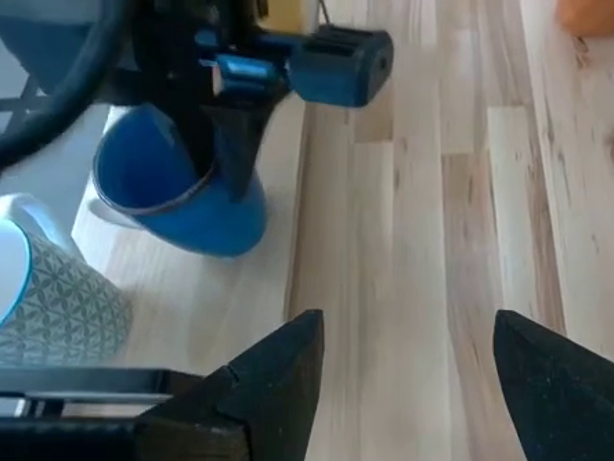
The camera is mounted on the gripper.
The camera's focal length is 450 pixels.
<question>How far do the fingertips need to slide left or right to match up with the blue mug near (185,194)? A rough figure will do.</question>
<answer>The arm's lateral step to align the jaws with the blue mug near (185,194) is 118 mm left.</answer>
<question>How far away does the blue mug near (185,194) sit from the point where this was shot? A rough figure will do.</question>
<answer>From the lens, the blue mug near (185,194) is about 253 mm away.</answer>
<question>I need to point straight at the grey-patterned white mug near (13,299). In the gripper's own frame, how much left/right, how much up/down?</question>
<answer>The sideways and vertical offset from the gripper's axis to the grey-patterned white mug near (13,299) is 207 mm left and 50 mm down.</answer>
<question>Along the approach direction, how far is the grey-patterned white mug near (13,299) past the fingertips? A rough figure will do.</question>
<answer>For the fingertips to be even with the grey-patterned white mug near (13,299), the arm must advance 120 mm.</answer>
